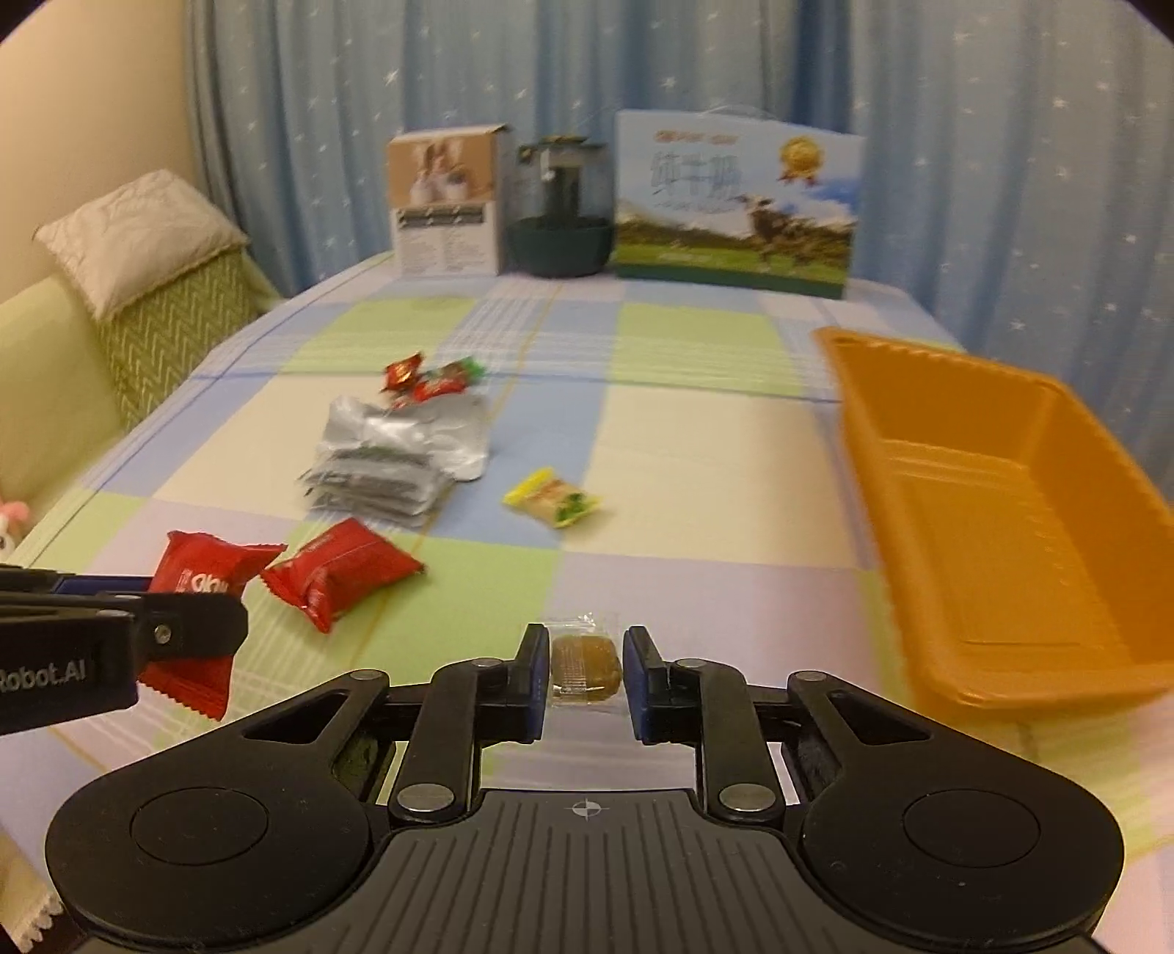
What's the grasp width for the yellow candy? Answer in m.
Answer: That'd be about 0.024 metres.
